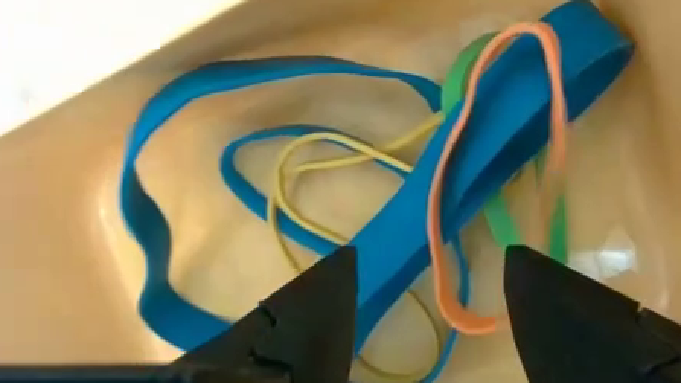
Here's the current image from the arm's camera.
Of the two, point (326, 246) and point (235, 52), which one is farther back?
point (326, 246)
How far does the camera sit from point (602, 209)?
about 0.130 m
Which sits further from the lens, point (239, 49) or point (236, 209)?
point (236, 209)
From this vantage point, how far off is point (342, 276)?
about 0.089 m
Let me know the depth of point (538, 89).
about 0.101 m
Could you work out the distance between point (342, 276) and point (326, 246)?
about 0.063 m
